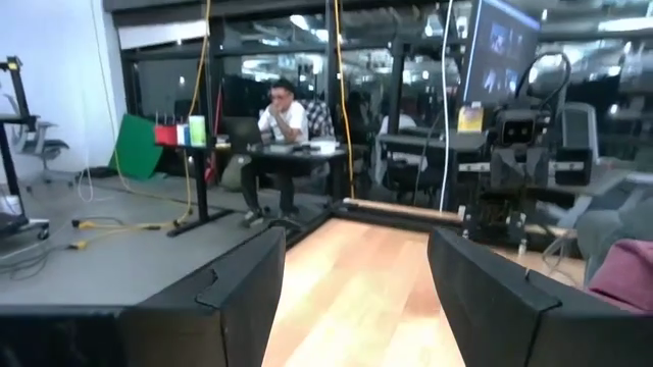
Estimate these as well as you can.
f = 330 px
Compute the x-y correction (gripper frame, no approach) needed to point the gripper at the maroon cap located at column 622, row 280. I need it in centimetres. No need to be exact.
Right 19 centimetres, down 8 centimetres

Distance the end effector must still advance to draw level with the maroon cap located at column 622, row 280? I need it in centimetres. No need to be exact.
9 centimetres

